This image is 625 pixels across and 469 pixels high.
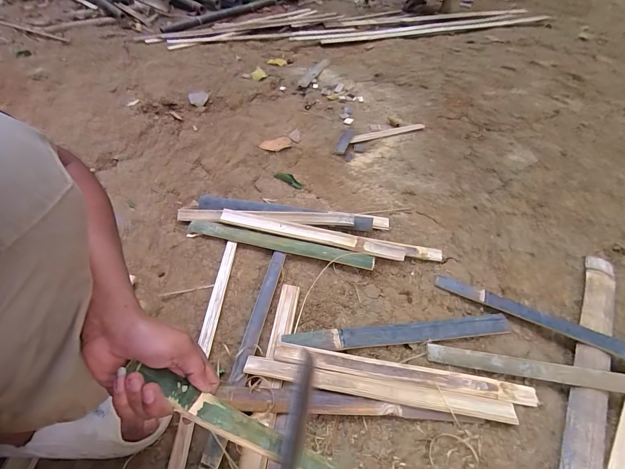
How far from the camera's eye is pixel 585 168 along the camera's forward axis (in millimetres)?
822

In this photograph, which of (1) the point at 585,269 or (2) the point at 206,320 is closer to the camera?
(2) the point at 206,320

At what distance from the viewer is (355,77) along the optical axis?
122.6 centimetres

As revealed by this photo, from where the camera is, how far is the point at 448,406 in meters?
0.43

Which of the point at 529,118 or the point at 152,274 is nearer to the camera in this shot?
the point at 152,274

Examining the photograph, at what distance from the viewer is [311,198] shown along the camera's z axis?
2.495ft

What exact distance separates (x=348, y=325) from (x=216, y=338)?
0.23 meters

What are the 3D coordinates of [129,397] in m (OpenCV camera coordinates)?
(-0.160, 0.143, 0.258)

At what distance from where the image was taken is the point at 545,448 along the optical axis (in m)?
0.41

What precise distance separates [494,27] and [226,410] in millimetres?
2471

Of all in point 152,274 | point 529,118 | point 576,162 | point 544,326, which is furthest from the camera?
point 529,118

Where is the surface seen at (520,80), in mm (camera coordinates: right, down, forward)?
(899, -668, 1272)

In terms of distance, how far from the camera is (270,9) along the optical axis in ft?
7.20

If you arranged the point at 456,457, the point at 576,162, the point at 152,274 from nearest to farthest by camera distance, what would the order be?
the point at 456,457 → the point at 152,274 → the point at 576,162

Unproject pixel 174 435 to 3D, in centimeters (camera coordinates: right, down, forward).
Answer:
(-19.8, 28.8, 42.2)

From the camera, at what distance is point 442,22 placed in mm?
1878

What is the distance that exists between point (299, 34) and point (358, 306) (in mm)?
1804

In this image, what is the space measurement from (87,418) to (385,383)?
1.343ft

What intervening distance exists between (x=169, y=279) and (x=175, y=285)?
0.074ft

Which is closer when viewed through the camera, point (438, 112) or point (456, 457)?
point (456, 457)

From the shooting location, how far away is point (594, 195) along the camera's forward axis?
0.76 metres

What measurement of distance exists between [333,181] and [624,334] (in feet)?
2.15

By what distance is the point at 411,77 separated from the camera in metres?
1.25
